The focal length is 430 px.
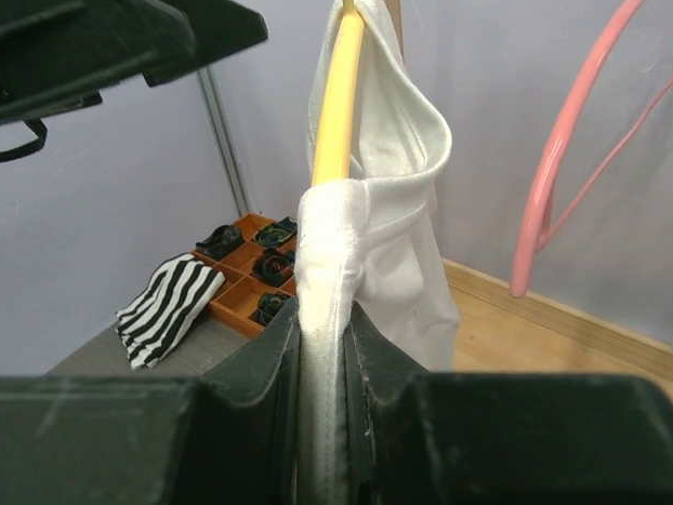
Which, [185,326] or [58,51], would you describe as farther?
[185,326]

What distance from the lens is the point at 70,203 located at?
753 millimetres

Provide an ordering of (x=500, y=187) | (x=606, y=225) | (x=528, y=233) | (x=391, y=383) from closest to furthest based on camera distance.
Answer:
(x=391, y=383)
(x=528, y=233)
(x=606, y=225)
(x=500, y=187)

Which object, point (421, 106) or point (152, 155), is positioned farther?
point (152, 155)

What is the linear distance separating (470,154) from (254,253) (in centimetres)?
46.3

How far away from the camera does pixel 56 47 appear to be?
5.61 inches

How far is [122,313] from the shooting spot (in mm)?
822

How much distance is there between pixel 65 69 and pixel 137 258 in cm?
81.6

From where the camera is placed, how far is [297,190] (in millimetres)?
955

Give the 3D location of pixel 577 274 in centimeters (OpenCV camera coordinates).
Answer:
(38.3, 3.4, 67.8)

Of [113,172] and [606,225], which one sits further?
[113,172]

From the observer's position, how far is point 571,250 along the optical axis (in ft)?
2.169

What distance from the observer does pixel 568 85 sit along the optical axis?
54.4cm

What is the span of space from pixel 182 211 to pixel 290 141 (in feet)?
0.973

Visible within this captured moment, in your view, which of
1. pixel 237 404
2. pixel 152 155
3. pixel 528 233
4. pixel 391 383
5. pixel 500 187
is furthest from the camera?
pixel 152 155

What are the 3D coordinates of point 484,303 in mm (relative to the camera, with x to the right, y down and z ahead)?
(253, 87, 731)

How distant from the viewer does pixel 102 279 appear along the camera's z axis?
32.84 inches

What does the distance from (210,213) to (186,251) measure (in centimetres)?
10.7

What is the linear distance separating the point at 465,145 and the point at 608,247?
258 mm

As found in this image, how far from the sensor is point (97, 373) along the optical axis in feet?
2.354

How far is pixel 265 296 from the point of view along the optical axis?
0.718 metres

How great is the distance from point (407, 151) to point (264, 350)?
5.29 inches

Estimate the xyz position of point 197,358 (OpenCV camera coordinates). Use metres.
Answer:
(-0.238, 0.181, 0.718)
